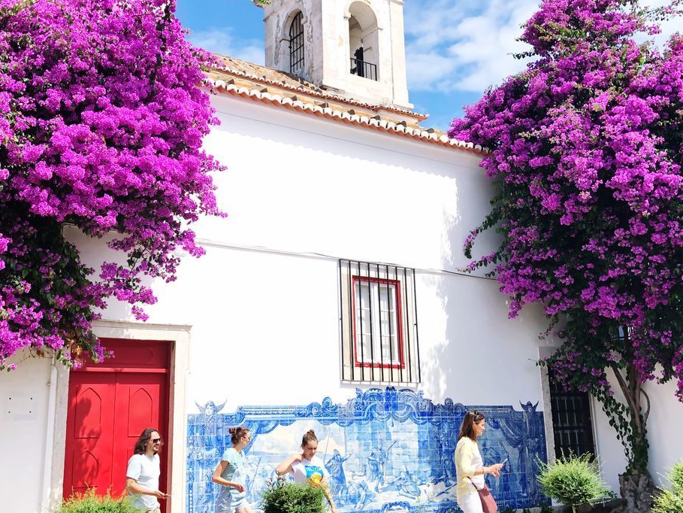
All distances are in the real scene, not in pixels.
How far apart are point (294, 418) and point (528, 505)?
4051 mm

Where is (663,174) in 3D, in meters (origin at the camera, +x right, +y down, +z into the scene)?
(4.23, -1.08, 9.51)

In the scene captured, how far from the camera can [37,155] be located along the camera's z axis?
6.09m

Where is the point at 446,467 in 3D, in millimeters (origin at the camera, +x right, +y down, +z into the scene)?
(1390, 2796, 9580)

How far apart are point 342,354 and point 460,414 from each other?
2.13 metres

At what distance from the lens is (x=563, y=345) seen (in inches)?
433

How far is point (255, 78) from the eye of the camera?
13.3 meters

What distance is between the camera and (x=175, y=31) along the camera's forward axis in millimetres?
7214

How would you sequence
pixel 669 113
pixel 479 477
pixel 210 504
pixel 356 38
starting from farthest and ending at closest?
pixel 356 38
pixel 669 113
pixel 210 504
pixel 479 477

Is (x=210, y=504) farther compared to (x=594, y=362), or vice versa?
(x=594, y=362)

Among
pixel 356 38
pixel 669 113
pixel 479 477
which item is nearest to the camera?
pixel 479 477

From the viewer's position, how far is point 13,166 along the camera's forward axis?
620 centimetres

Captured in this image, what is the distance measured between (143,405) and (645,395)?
767cm

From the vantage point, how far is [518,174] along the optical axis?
10.7 m

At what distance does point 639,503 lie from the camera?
425 inches

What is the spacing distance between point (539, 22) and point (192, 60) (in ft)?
21.6

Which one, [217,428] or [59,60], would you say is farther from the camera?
[217,428]

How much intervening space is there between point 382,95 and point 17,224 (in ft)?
44.2

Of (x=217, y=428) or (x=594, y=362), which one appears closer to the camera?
(x=217, y=428)

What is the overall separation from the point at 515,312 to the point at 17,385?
6916mm

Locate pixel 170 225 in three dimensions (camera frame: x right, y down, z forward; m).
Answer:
(-1.78, -0.33, 7.31)

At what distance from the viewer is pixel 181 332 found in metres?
7.82

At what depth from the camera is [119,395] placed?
754 centimetres
